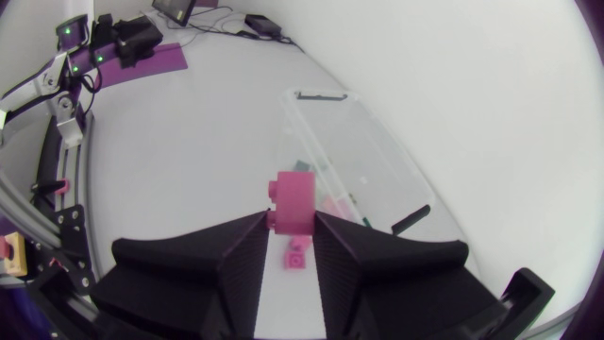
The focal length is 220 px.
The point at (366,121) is 15.2 centimetres above the tabletop.
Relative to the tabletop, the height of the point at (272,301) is 0.0 centimetres.
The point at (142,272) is 31.3 centimetres above the tabletop.
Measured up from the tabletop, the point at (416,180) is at 16.4 centimetres.
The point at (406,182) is 14.6 centimetres above the tabletop.
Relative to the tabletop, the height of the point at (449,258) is 33.7 centimetres.
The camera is 36.9 centimetres above the tabletop.
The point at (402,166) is 15.5 centimetres above the tabletop.
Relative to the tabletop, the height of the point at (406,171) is 15.8 centimetres.
